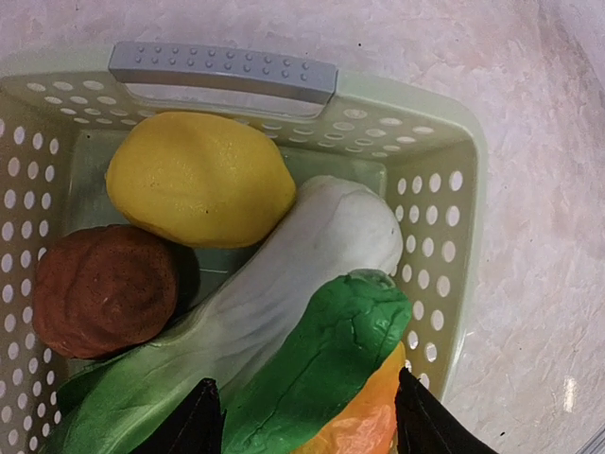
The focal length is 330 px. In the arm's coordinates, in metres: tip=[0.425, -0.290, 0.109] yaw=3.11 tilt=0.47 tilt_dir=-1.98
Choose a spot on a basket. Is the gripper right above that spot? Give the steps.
Basket: pixel (70, 103)
Where the gripper would land: (307, 393)
Offset right in the image ≈ -0.099 m
Offset up in the image ≈ 0.110 m
Image right, in the arm's axes = (cos(yaw), sin(yaw)) = (cos(3.11), sin(3.11)) = (-1.000, 0.032)
Image up, in the arm's axes = (-sin(yaw), cos(yaw)) = (-0.032, -1.000)
Move = offset right × image right + offset up × image up = -0.099 × (-1.000, 0.032) + 0.110 × (-0.032, -1.000) = (0.095, -0.113) m
New position = tip + move = (0.425, -0.290) + (0.095, -0.113) = (0.520, -0.403) m
Distance to move = √(0.095² + (-0.113)²) = 0.148 m
Lined up (within 0.02 m)? 0.148 ≥ 0.02, so no
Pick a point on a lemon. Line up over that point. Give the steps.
Lemon: pixel (200, 180)
Where the gripper would land: (307, 393)
Offset right in the image ≈ -0.033 m
Offset up in the image ≈ 0.069 m
Image right, in the arm's axes = (cos(yaw), sin(yaw)) = (cos(3.11), sin(3.11)) = (-1.000, 0.032)
Image up, in the arm's axes = (-sin(yaw), cos(yaw)) = (-0.032, -1.000)
Move = offset right × image right + offset up × image up = -0.033 × (-1.000, 0.032) + 0.069 × (-0.032, -1.000) = (0.031, -0.070) m
New position = tip + move = (0.425, -0.290) + (0.031, -0.070) = (0.456, -0.360) m
Distance to move = √(0.031² + (-0.070)²) = 0.077 m
Lined up to begin with (within 0.02 m)? 0.077 ≥ 0.02, so no
